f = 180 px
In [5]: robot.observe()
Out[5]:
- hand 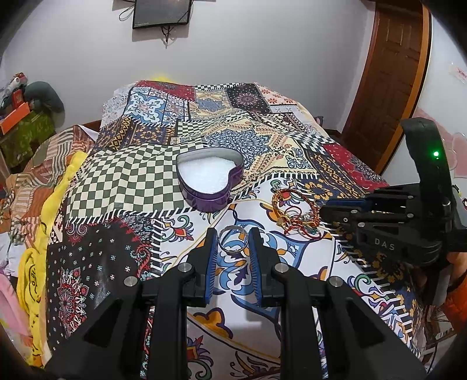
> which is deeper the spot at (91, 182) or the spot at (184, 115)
the spot at (184, 115)
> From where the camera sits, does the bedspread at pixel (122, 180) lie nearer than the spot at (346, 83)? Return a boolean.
true
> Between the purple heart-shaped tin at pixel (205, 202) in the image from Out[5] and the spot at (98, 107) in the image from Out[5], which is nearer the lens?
the purple heart-shaped tin at pixel (205, 202) in the image from Out[5]
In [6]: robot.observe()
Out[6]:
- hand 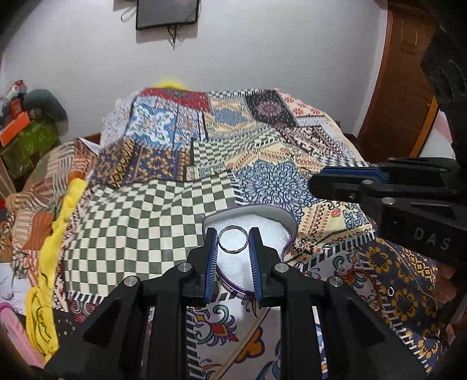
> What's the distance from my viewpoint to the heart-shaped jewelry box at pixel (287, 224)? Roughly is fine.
approx. 19 centimetres
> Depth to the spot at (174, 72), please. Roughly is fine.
approx. 101 centimetres
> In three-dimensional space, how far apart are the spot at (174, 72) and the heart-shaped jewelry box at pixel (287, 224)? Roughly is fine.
approx. 126 centimetres
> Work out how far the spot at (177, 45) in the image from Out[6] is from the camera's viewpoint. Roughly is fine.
approx. 87 centimetres
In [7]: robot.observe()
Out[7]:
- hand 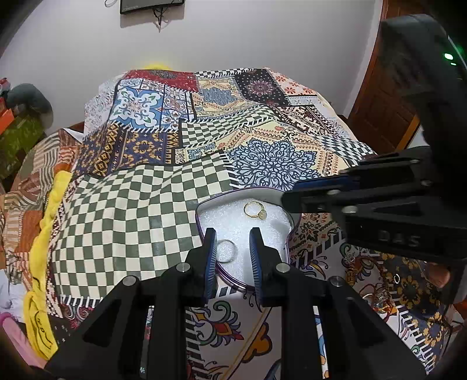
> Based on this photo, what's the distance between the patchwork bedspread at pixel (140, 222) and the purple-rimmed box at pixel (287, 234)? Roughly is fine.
approx. 15 centimetres
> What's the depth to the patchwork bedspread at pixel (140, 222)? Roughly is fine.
approx. 18 centimetres
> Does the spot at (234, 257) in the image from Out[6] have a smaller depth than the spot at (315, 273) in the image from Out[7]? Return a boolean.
false
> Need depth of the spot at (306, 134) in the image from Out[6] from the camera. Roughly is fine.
approx. 52 centimetres
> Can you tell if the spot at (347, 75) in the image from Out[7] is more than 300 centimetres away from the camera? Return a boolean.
false
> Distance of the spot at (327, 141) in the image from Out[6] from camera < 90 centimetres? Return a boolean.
true
